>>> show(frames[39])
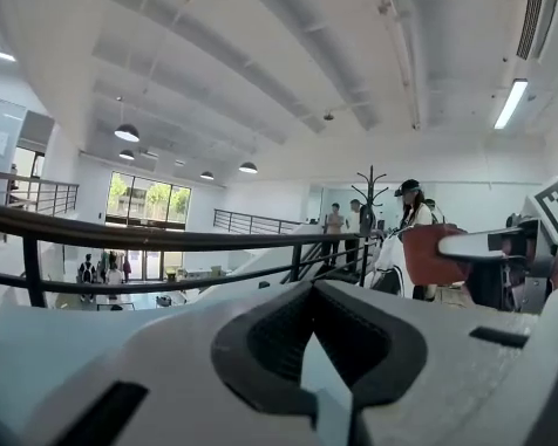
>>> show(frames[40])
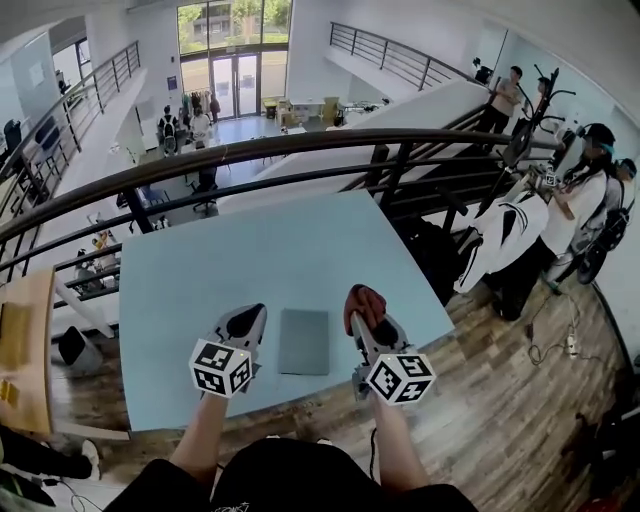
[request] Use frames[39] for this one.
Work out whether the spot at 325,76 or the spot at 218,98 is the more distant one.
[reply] The spot at 218,98.
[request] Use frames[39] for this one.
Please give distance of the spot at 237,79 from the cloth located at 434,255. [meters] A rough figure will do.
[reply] 4.0 m.
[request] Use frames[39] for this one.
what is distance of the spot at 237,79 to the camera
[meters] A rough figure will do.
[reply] 2.8 m.
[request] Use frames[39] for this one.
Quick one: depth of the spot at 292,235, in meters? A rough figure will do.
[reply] 1.3 m.
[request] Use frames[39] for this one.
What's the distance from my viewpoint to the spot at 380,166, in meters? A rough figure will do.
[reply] 3.5 m.
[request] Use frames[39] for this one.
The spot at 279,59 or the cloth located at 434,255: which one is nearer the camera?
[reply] The cloth located at 434,255.
